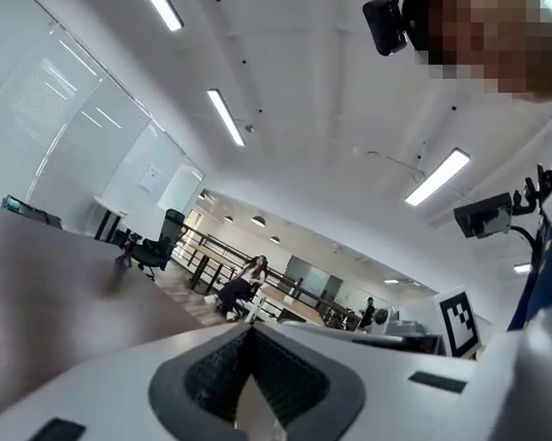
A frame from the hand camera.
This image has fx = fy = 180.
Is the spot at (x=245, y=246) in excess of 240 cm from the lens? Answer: yes
